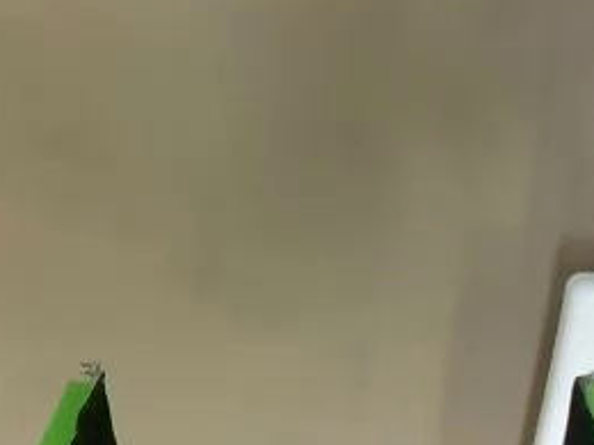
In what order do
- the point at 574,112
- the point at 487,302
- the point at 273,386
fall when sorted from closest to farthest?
1. the point at 574,112
2. the point at 487,302
3. the point at 273,386

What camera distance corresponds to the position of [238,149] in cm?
28.0

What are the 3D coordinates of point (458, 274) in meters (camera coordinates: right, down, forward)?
(0.057, 0.019, 0.291)

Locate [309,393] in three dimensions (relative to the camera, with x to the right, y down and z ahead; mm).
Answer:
(5, 67, 318)

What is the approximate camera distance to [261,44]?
10.37 inches

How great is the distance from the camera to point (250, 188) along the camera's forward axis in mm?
285

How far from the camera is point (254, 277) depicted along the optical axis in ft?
0.982

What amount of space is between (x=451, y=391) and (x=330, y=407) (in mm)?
47

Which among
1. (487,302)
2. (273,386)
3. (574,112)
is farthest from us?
(273,386)

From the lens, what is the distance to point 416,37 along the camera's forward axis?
257 mm

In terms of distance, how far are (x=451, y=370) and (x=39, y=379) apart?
167 mm

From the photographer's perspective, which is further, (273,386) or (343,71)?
(273,386)

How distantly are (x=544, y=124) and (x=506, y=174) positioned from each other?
0.022m

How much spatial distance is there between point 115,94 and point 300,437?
154 mm

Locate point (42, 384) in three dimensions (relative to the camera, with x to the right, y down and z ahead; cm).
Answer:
(-10.6, 6.8, 33.1)

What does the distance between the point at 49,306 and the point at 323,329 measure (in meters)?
0.107

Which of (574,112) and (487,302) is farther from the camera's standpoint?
(487,302)

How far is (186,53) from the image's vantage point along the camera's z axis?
0.268 metres

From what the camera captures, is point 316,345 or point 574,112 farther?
point 316,345

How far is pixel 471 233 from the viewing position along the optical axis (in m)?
0.284

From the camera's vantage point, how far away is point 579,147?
0.267 meters

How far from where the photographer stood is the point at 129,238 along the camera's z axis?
29.8cm

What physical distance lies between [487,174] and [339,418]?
0.116 m
